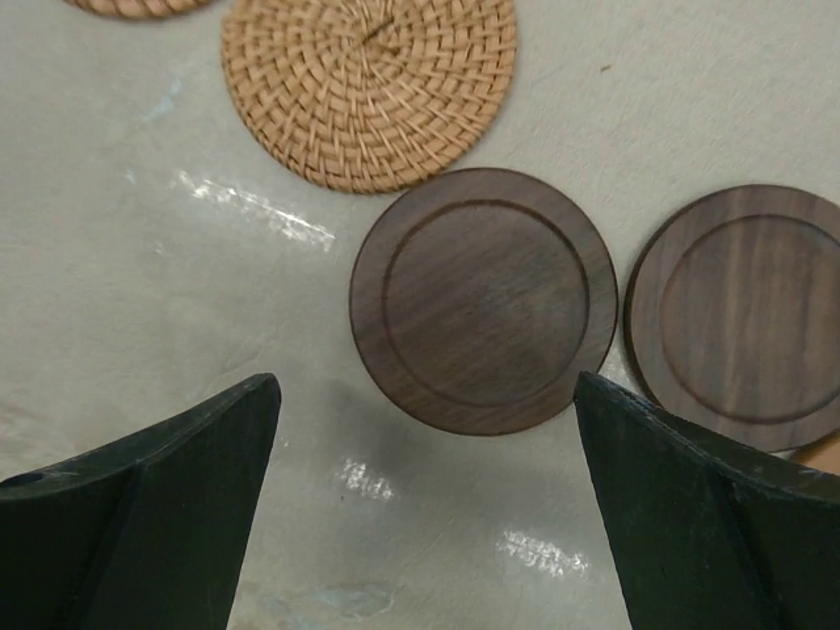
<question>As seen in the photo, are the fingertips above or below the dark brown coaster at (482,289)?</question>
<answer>below</answer>
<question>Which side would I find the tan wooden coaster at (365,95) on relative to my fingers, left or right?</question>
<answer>left</answer>
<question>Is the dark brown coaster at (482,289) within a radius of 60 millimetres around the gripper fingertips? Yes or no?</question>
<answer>yes</answer>
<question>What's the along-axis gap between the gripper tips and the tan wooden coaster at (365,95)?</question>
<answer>approximately 87 millimetres</answer>
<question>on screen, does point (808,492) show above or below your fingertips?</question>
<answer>below</answer>
